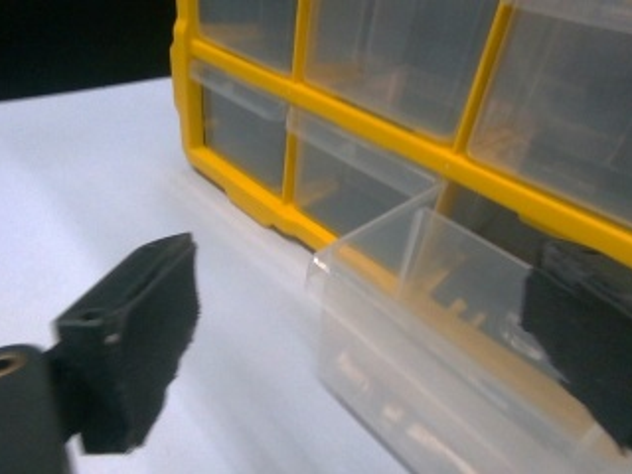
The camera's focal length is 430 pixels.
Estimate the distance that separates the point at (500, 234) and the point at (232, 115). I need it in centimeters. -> 23.1
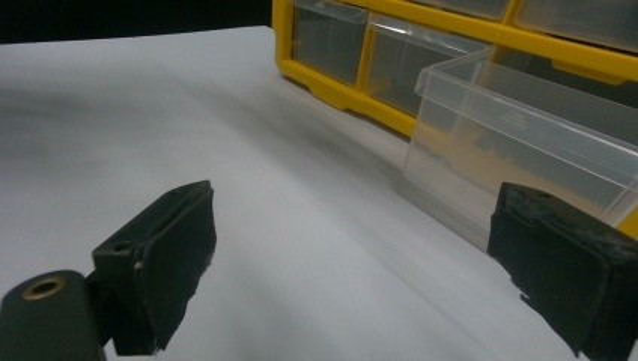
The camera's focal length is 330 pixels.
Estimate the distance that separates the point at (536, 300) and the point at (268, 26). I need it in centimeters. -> 72.5
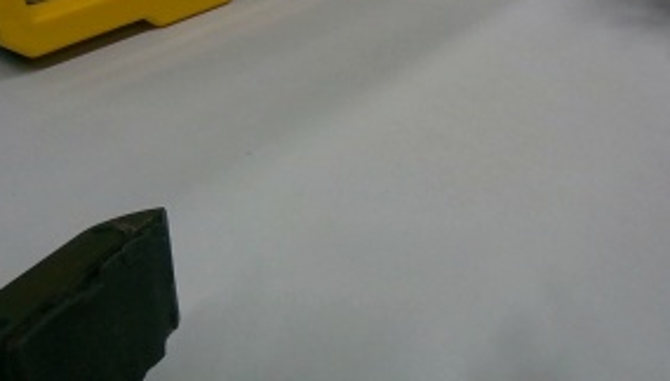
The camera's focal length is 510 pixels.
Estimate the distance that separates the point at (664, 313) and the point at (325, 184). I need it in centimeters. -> 13.2
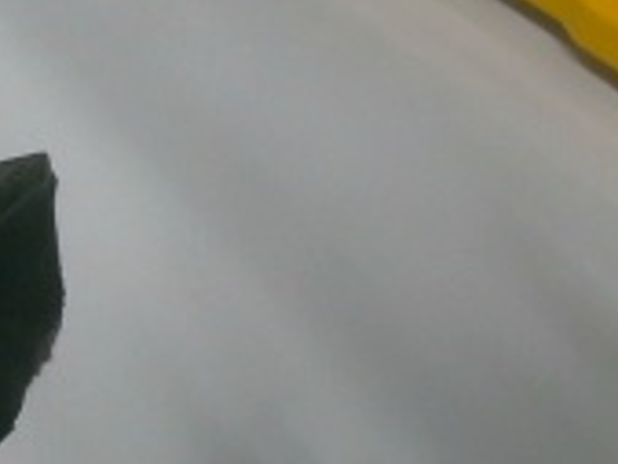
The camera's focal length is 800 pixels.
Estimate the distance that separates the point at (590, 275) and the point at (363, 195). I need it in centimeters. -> 5.9
